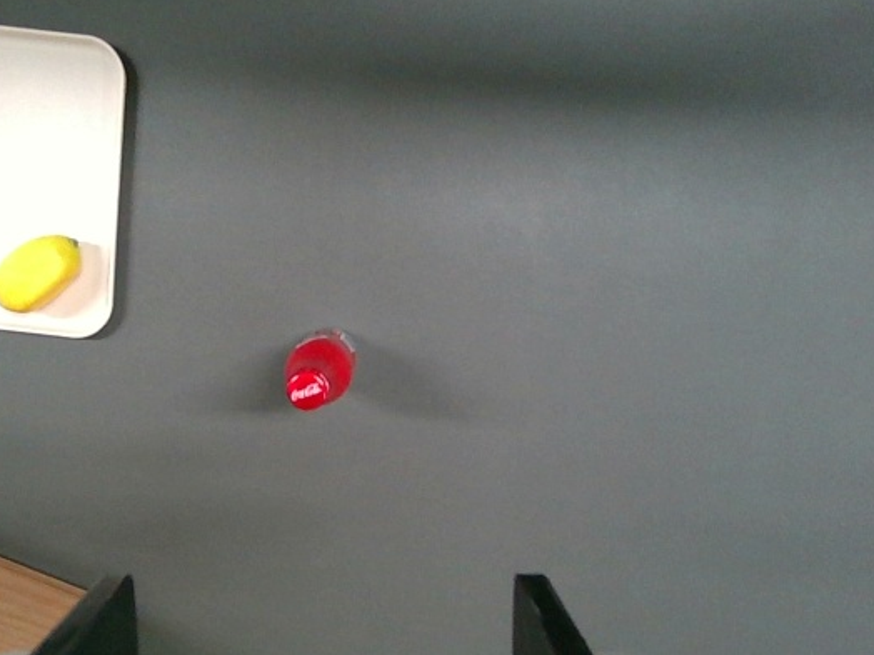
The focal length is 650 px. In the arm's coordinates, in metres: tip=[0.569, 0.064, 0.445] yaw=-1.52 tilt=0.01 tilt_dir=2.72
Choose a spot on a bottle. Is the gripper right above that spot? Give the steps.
Bottle: at (319, 372)
Spot straight below the gripper: (348, 378)
Error right in the picture ~ -0.017 m
Error up in the picture ~ 0.013 m
Picture right, in the arm's axes = (cos(yaw), sin(yaw)) = (cos(-1.52), sin(-1.52)) = (0.051, -0.999)
Picture up, in the arm's axes = (-sin(yaw), cos(yaw)) = (0.999, 0.051)
Move = error right * picture right + error up * picture up = -0.017 * (0.051, -0.999) + 0.013 * (0.999, 0.051) = (0.012, 0.018) m
Goal = tip + move = (0.569, 0.064) + (0.012, 0.018) = (0.581, 0.082) m
Distance to move = sqrt(0.012**2 + 0.018**2) = 0.022 m
Lined up (within 0.02 m)? 0.022 >= 0.02, so no
